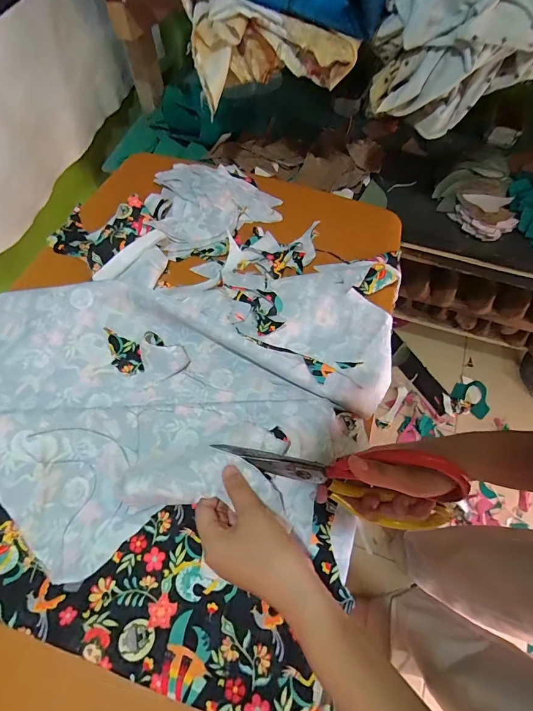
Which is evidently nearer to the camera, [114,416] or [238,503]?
[238,503]

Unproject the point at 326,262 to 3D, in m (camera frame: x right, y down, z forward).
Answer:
(0.085, -0.133, 0.510)

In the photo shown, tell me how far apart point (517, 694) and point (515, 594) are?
15.9 cm

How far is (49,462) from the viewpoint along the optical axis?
381 mm

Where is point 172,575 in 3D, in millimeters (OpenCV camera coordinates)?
(-85, 197, 340)

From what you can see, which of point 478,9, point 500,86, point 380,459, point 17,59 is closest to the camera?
point 380,459

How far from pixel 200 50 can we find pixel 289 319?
1.342 ft

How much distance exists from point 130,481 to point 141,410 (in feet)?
0.26

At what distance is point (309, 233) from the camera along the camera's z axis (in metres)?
0.53

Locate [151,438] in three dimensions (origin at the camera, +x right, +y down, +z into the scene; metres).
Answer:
(-0.121, 0.086, 0.389)

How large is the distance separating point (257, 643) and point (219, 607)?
4.1cm

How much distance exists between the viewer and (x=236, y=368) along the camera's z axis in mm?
431

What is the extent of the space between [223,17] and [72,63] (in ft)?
1.14

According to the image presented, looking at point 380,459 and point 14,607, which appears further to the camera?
point 14,607

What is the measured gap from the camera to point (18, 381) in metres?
0.42

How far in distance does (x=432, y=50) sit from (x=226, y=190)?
0.32 metres

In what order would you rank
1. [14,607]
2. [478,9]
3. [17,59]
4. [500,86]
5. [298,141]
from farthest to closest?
[298,141] → [17,59] → [500,86] → [478,9] → [14,607]

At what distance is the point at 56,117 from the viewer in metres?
0.65

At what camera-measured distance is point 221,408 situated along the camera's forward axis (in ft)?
1.31

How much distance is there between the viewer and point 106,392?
1.372 feet

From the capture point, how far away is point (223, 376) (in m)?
0.43

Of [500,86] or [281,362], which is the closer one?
[281,362]

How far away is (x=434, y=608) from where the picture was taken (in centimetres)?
80.4
